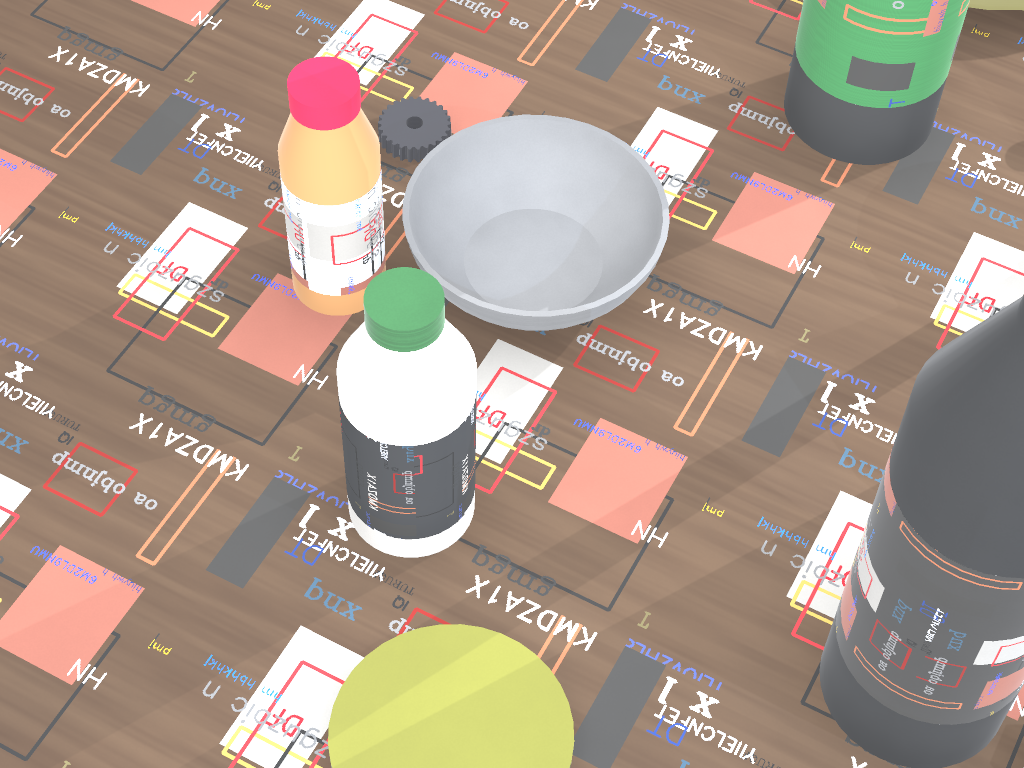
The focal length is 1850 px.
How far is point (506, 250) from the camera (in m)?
0.874
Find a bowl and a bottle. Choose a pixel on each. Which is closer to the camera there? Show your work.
Bowl: at (535, 220), depth ≈ 88.5 cm
Bottle: at (408, 418), depth ≈ 69.8 cm
Comparison: 69.8 < 88.5
Closer to the camera: bottle
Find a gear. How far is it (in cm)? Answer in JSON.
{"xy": [413, 128], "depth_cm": 92.4}
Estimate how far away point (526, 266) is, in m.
0.869
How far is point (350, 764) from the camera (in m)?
0.719
